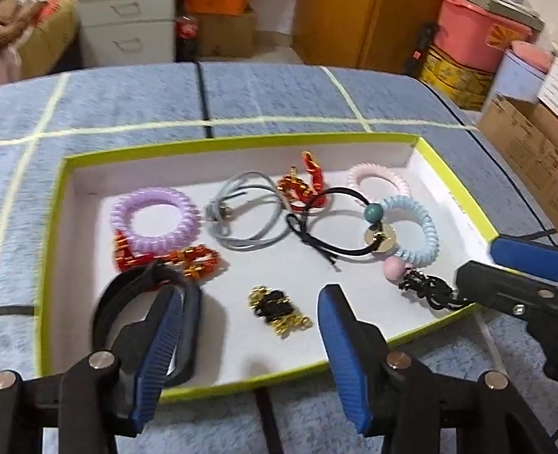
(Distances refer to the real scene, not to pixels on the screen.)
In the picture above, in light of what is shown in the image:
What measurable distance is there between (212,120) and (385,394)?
0.862ft

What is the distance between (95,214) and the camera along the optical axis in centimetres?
19.9

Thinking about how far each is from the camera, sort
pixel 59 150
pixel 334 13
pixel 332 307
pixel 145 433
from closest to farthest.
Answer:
pixel 332 307 < pixel 145 433 < pixel 59 150 < pixel 334 13

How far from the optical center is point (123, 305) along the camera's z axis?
161mm

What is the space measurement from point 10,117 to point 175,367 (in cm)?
29.4

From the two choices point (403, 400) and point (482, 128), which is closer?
point (403, 400)

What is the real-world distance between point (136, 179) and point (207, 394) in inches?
5.72

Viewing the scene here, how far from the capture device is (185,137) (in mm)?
264

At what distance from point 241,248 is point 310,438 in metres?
0.114

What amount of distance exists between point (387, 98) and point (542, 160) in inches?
17.90

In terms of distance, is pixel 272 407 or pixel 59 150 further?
pixel 59 150

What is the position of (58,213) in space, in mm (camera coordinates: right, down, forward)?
(-124, -6, 166)

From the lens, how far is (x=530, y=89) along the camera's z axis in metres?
0.731

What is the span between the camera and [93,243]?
185 millimetres

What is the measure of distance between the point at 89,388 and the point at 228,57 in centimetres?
165.8

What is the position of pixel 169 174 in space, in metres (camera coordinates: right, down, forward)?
(-0.073, -0.034, 0.220)

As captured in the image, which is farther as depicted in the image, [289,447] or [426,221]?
[426,221]

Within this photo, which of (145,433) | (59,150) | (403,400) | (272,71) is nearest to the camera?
(403,400)

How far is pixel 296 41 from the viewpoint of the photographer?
160.4cm

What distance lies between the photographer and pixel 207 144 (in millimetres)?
218

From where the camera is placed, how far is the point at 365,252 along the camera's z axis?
20.6 cm

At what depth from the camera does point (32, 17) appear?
71.4 centimetres

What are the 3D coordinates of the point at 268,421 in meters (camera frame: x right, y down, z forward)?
(-0.003, 0.092, 0.145)
